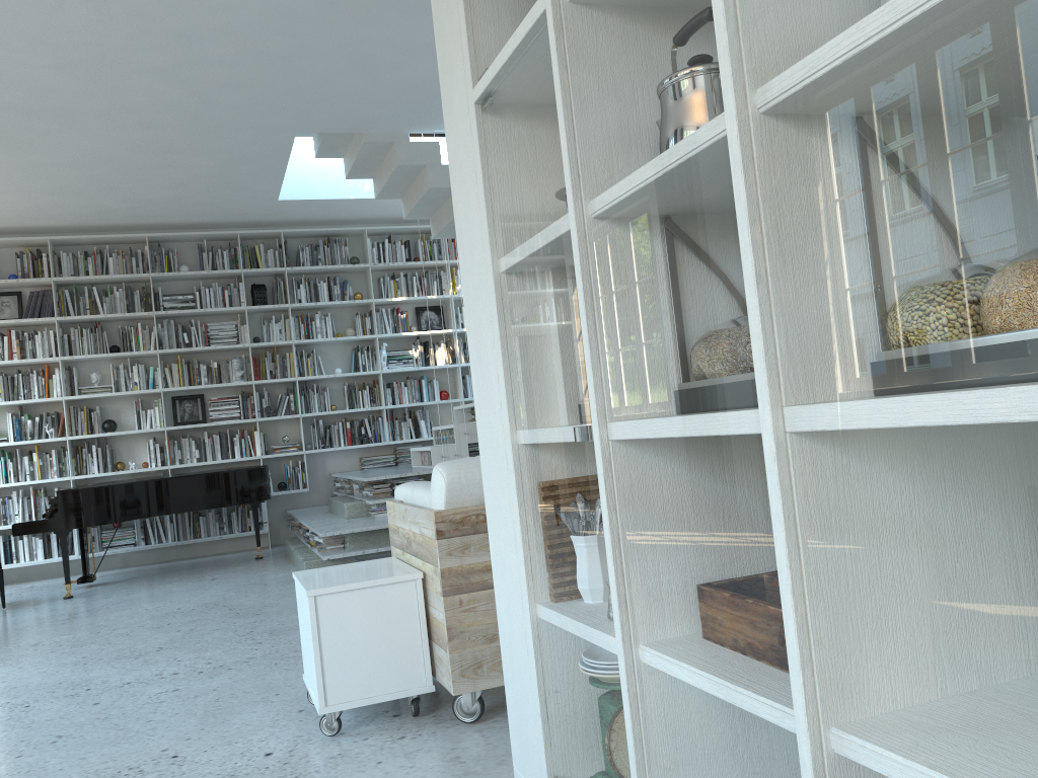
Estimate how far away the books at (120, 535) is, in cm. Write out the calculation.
Endpoints: (101, 535), (136, 534)
Physical size: about 32.8 cm
Apparent size = sqrt((136 - 101)^2 + (535 - 534)^2) = 35 px
Focal length: about 900 px
Depth = focal length * physical size / apparent size = 900 * 32.8 / 35 = 843.4 cm
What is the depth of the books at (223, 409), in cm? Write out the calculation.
Endpoints: (209, 409), (241, 409)
Physical size: about 31.9 cm
Apparent size = 241 - 209 = 32 px
Depth = focal length * physical size / apparent size = 900 * 31.9 / 32 = 897.2 cm
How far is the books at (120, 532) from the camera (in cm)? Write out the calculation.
Endpoints: (100, 532), (136, 531)
Physical size: about 33.4 cm
Apparent size = sqrt((136 - 100)^2 + (532 - 531)^2) = 36 px
Depth = focal length * physical size / apparent size = 900 * 33.4 / 36 = 835.0 cm
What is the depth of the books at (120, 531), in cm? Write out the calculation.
Endpoints: (100, 533), (136, 529)
Physical size: about 33.5 cm
Apparent size = sqrt((136 - 100)^2 + (533 - 529)^2) = 36 px
Depth = focal length * physical size / apparent size = 900 * 33.5 / 36 = 837.5 cm
